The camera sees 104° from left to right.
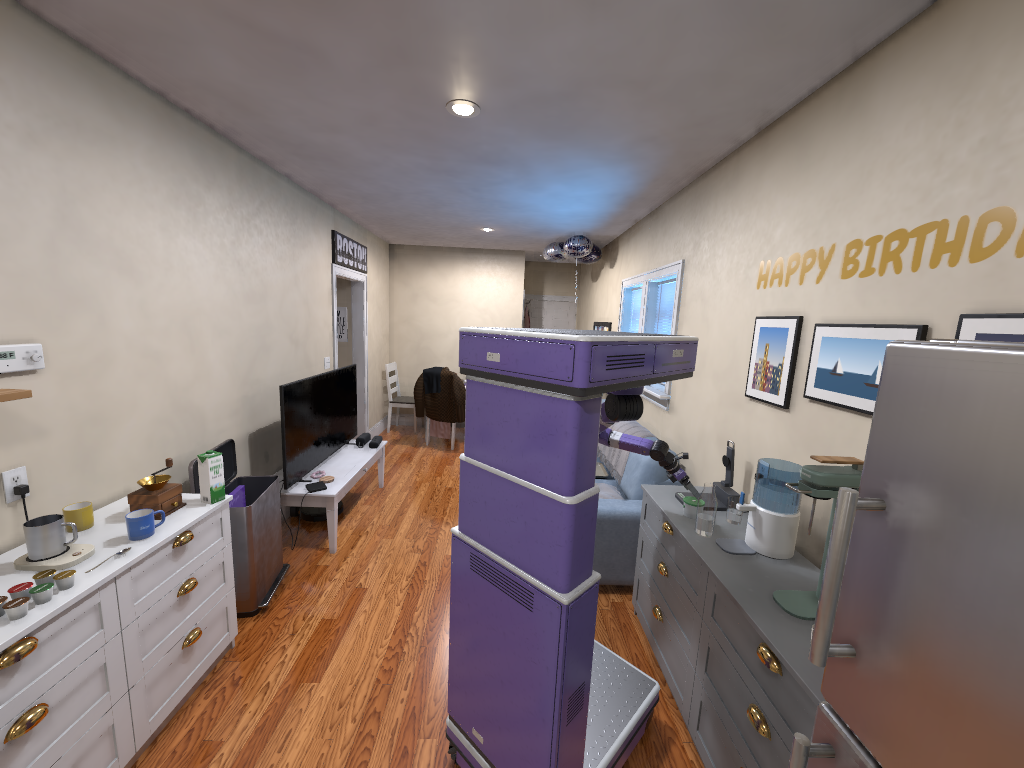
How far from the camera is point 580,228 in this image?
4306 millimetres

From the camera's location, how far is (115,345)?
178.2 cm

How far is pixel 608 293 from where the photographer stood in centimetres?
493.1

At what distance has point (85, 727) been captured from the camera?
126.8 cm

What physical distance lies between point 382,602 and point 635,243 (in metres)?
3.686

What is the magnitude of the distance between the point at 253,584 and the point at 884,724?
260.4cm

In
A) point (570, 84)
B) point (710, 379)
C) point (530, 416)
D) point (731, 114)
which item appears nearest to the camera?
point (530, 416)

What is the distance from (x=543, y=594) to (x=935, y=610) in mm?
810

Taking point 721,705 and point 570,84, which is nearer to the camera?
point 721,705

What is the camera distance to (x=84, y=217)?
1.630m

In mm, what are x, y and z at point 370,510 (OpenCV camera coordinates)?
(-1221, 1092, 3473)

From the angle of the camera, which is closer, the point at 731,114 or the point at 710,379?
the point at 731,114

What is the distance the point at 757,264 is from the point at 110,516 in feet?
10.260

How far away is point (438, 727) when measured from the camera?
5.465 feet

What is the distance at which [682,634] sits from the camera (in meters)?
1.720

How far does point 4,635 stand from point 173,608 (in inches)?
23.54

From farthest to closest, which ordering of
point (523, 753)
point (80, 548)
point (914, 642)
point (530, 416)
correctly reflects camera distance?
1. point (80, 548)
2. point (523, 753)
3. point (530, 416)
4. point (914, 642)

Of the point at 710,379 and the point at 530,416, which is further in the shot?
the point at 710,379

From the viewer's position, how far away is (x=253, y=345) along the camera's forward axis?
276.3cm

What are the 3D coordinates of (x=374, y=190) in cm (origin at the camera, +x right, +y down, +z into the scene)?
(-113.1, -159.2, 331.1)

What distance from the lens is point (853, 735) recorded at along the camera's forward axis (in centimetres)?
61.5

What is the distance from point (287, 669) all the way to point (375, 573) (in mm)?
759

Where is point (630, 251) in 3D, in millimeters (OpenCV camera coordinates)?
(1211, -1355, 4115)
